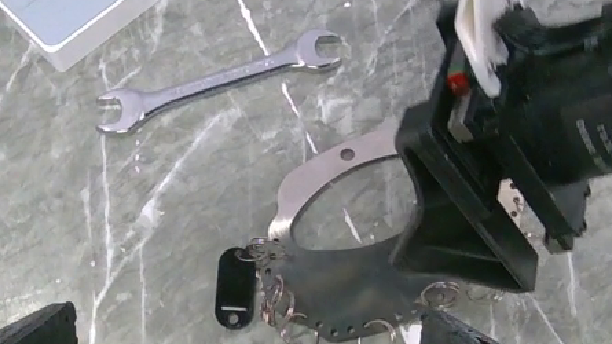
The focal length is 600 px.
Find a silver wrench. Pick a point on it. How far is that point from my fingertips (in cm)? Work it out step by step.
Where the fingertips would meet: at (246, 317), depth ≈ 14.9 cm
Silver wrench: at (299, 57), depth ≈ 40.5 cm
Ahead = object depth - fingertip depth = 40.5 - 14.9 = 25.6 cm
Right of the fingertips ≈ 2.5 cm
Down from the fingertips ≈ -14.7 cm
Straight-line distance = sqrt(ahead^2 + right^2 + down^2) = sqrt(25.6^2 + 2.5^2 + (-14.7)^2) = 29.6 cm
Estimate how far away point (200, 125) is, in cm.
39.2
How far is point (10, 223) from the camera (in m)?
0.372
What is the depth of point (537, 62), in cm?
22.5
